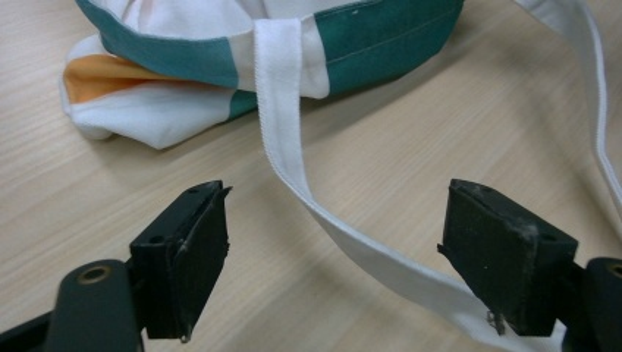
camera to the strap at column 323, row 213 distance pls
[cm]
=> Approximately 12.8 cm.
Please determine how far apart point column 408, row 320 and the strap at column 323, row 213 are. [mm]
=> 61 mm
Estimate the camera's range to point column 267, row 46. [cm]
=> Its depth is about 14.6 cm.
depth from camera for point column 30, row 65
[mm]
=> It's roughly 222 mm from the lens.
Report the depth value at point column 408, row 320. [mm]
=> Roughly 137 mm.
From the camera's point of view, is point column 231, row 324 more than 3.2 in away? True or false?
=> True
